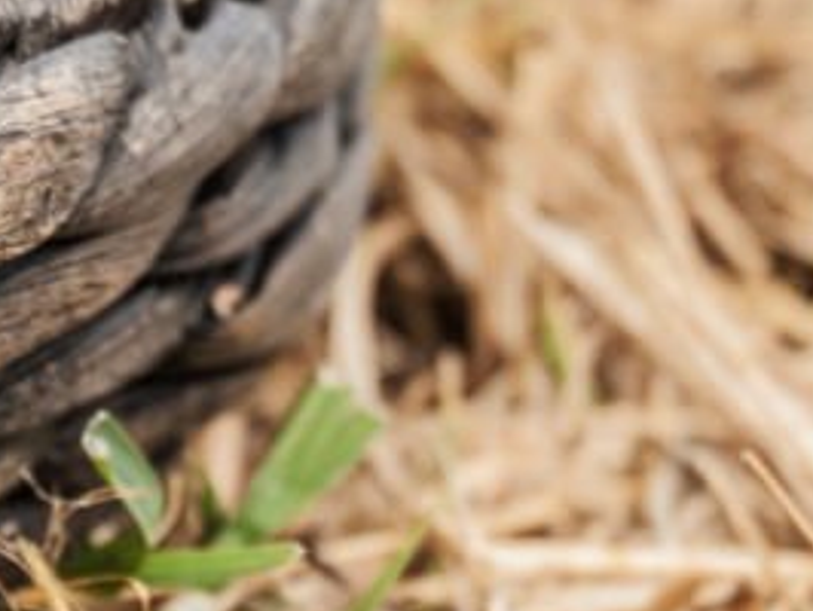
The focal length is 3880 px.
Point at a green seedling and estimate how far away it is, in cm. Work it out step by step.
Pixel: (218, 526)
Edges: (71, 578), (365, 404)
Size in the image = sqrt((365 - 71)**2 + (578 - 404)**2) = 342 px
True size ~ 4.3 cm
Depth = focal length * true size / size in the image = 3880 * 4.3 / 342 = 48.8 cm
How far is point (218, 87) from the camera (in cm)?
45.2
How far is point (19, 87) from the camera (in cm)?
42.4
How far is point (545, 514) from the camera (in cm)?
54.2
